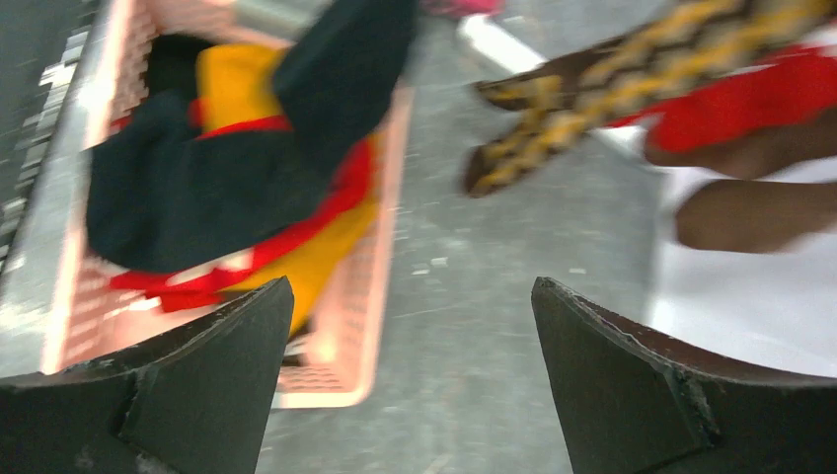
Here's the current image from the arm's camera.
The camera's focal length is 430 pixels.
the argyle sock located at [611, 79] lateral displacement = Right 13.7 centimeters
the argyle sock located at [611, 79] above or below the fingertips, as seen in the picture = Above
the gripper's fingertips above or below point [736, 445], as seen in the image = Above
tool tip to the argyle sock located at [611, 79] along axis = 19.1 centimeters
